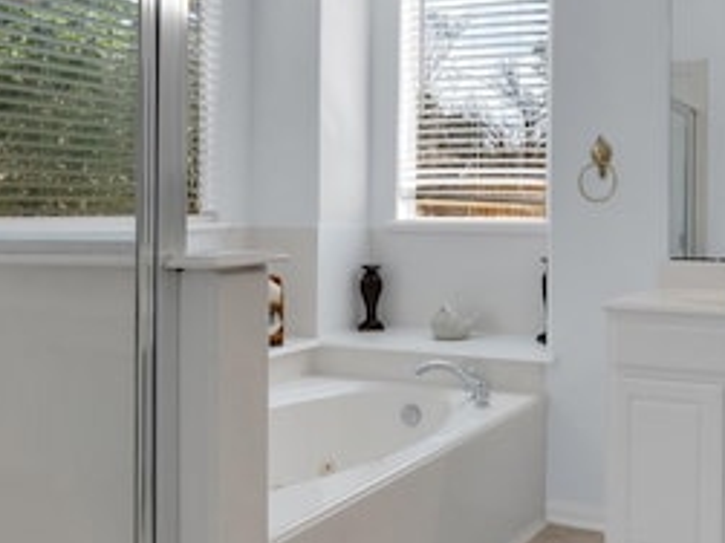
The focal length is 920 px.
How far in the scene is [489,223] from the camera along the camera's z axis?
3.92m

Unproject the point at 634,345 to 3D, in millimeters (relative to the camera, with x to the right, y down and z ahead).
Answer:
(802, 217, 2640)

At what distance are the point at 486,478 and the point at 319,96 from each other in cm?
179

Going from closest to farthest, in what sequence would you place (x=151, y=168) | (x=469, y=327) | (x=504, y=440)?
(x=151, y=168) < (x=504, y=440) < (x=469, y=327)

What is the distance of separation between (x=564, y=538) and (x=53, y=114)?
7.34ft

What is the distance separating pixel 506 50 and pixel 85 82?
2.27m

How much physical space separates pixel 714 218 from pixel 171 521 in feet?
6.52

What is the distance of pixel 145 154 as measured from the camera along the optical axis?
6.39ft

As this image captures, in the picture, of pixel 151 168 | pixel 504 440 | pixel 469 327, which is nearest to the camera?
pixel 151 168

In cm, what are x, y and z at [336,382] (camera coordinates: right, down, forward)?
(-8, 43, 375)

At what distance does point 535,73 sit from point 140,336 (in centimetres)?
240

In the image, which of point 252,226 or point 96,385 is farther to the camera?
point 252,226

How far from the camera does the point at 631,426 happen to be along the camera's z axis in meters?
2.65

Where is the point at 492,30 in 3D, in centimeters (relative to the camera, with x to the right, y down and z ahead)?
(57, -105, 392)

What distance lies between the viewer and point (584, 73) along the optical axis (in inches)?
128

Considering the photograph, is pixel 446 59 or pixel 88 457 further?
pixel 446 59

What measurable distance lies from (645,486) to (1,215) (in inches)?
71.5

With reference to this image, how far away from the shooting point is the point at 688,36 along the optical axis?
3003 millimetres

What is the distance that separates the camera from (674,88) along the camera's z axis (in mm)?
3055

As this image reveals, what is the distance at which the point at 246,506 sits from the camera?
198cm

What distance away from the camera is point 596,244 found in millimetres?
3268

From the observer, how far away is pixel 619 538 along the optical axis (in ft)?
8.88

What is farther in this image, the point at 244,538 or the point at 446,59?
the point at 446,59
